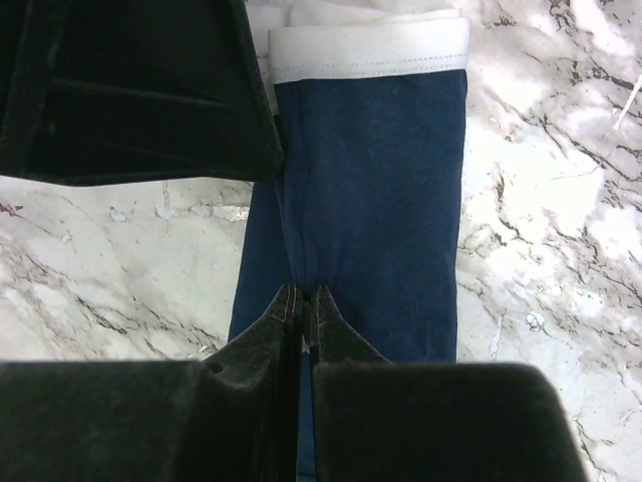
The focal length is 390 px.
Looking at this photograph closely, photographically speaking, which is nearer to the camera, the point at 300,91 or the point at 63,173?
the point at 63,173

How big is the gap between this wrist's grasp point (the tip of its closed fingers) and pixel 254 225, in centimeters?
3.6

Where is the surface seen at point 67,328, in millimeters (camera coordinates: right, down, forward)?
(-131, 43, 199)

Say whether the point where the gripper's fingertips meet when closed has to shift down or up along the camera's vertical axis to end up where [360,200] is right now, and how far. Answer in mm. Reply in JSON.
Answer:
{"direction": "up", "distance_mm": 35}

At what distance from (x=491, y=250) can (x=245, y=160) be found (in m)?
0.107

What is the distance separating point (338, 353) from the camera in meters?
0.082

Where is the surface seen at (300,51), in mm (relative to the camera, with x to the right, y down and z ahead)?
(-8, -67, 136)

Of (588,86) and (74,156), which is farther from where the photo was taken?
(588,86)

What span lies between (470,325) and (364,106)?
4.07 inches

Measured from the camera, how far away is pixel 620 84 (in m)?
0.149

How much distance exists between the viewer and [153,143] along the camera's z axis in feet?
0.346

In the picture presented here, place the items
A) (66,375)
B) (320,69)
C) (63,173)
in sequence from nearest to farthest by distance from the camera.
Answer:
(66,375)
(63,173)
(320,69)

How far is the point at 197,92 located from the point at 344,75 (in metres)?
0.056

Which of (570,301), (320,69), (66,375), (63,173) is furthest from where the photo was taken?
(570,301)

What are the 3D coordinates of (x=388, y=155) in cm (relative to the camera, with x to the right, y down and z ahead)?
(2.3, -3.2, 14.1)

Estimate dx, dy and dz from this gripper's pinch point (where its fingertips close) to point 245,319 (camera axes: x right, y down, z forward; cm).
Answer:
(-2.6, 1.1, 0.8)

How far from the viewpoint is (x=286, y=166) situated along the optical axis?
0.469 ft

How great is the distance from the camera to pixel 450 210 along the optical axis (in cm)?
14.7

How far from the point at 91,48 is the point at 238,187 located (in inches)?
3.80

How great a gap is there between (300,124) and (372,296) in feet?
0.223

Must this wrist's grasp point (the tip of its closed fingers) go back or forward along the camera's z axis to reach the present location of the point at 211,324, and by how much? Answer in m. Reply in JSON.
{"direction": "forward", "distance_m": 0.039}

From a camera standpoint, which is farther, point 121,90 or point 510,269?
point 510,269

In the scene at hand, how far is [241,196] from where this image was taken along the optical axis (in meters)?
0.176

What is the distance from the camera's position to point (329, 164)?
14.0 cm

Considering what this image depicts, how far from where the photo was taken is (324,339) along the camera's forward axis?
0.296ft

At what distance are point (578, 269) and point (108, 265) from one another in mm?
212

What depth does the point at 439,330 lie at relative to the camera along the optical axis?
0.149 m
